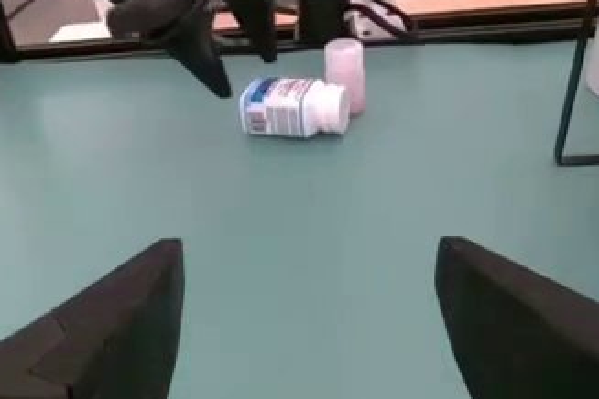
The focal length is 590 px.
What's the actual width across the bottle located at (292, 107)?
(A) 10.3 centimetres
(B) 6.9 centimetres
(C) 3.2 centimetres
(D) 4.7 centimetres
(D)
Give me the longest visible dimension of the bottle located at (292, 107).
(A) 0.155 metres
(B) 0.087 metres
(B)
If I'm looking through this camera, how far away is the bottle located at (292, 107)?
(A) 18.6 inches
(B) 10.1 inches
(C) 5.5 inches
(A)
